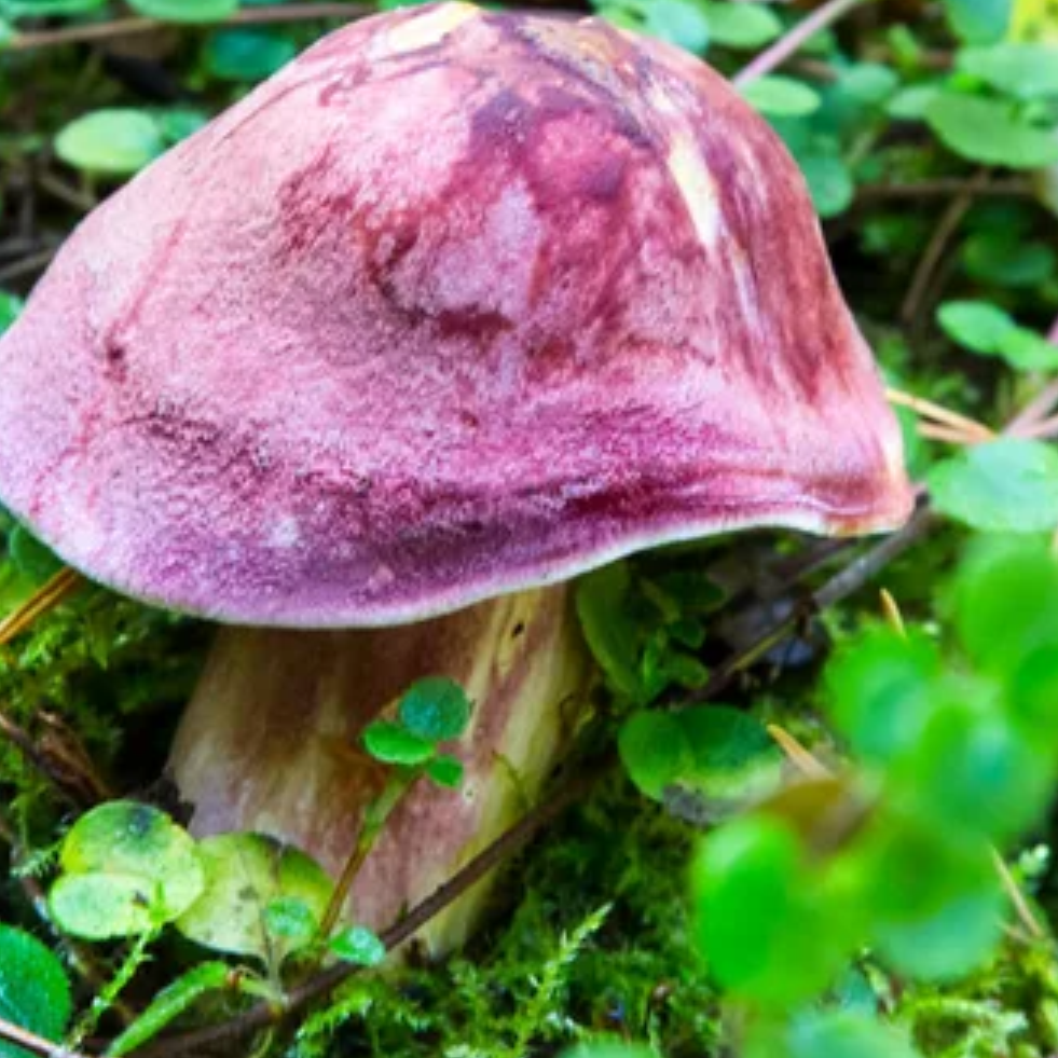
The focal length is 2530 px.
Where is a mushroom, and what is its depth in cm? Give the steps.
Location: (428, 399)
Edges: (169, 606), (771, 134)
Size in pixels = √((771 - 169)² + (606 - 134)²) = 765 px
Actual size ≈ 6.7 cm
Distance = focal length × actual size / size in pixels = 2530 × 6.7 / 765 = 22.2 cm
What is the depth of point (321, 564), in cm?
21.3
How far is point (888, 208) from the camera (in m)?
0.328
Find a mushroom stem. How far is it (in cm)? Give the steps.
Location: (325, 768)
Edges: (176, 784), (580, 700)
Size in pixels = √((580 - 176)² + (784 - 700)²) = 413 px
Actual size ≈ 3.9 cm
Distance = focal length × actual size / size in pixels = 2530 × 3.9 / 413 = 23.9 cm
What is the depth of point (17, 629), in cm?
24.9
